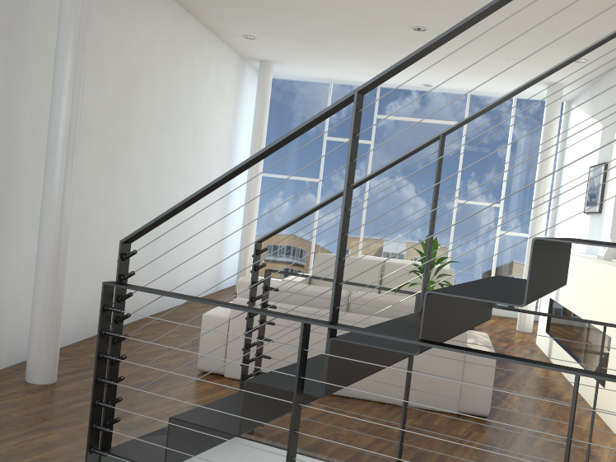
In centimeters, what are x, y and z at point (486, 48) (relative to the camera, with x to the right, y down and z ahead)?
(143, -147, 590)

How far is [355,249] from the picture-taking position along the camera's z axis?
8.41 meters

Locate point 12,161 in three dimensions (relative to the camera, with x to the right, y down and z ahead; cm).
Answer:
(-146, -34, 359)

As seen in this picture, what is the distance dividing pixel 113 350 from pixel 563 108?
6879 mm

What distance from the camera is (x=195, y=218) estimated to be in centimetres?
655

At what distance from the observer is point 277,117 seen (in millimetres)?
8523

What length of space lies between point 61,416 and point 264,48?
4552mm

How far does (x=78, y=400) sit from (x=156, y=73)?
2725 millimetres

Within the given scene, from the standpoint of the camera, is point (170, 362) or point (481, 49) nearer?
point (170, 362)

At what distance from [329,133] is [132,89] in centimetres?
382

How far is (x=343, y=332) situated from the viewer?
392 cm

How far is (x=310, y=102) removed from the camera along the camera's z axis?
846 cm

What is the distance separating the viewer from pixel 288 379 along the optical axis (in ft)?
7.01

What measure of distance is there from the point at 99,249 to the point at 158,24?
1.70 meters

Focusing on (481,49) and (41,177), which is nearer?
(41,177)

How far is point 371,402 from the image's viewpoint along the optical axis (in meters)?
3.88

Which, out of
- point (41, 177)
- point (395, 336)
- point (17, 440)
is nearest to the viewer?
point (395, 336)

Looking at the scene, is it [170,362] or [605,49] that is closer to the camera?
[170,362]

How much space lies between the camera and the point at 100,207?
4610 mm

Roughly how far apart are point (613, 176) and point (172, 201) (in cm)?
349

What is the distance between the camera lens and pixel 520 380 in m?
4.85

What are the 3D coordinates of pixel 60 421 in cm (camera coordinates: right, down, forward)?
(-103, 79, 302)

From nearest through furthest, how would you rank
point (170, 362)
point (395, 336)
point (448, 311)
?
point (395, 336), point (448, 311), point (170, 362)
